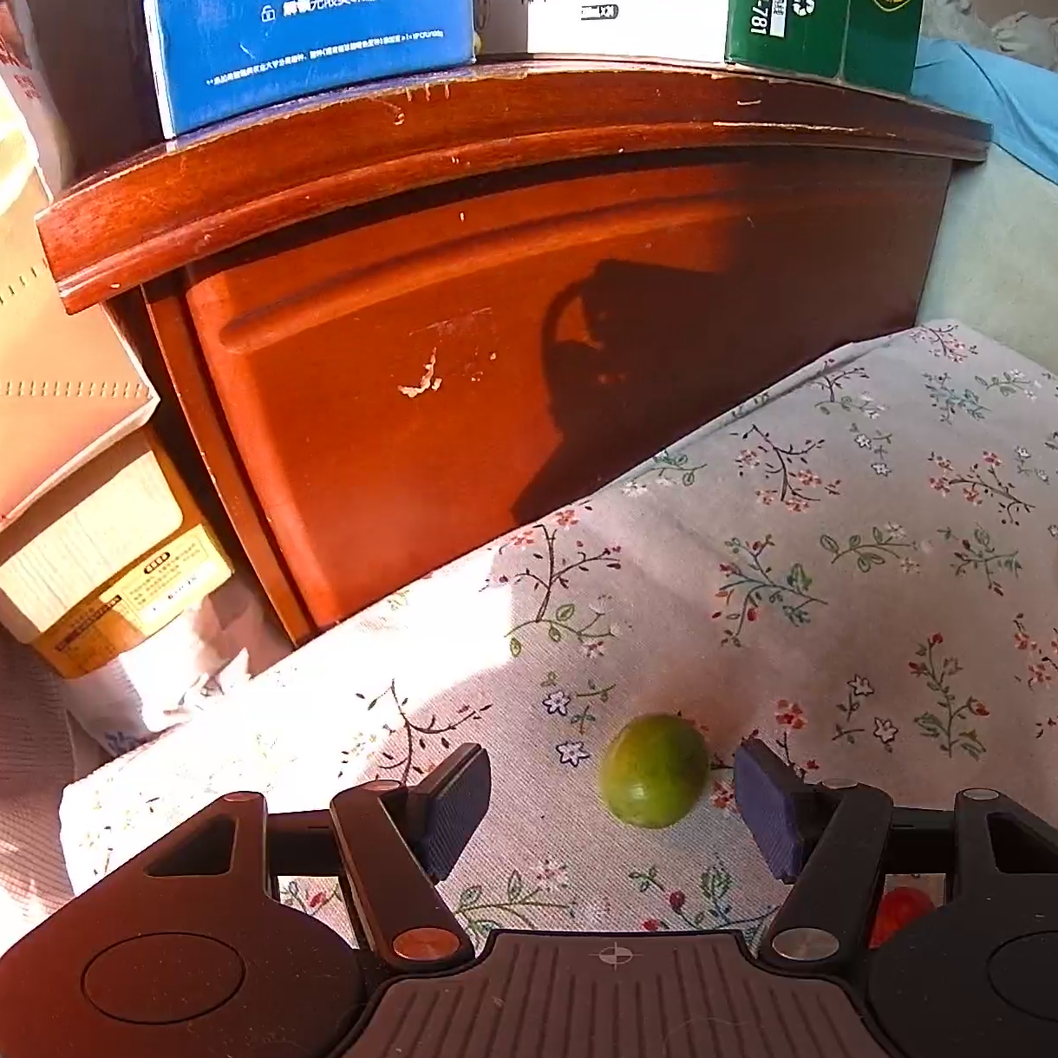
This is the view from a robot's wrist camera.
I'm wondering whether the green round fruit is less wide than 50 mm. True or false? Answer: True.
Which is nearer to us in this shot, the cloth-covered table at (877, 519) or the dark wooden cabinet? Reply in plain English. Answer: In the depth comparison of the cloth-covered table and the dark wooden cabinet, the closer one is the dark wooden cabinet.
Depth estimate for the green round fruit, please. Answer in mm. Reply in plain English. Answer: The distance between the lens and the green round fruit is 168 mm.
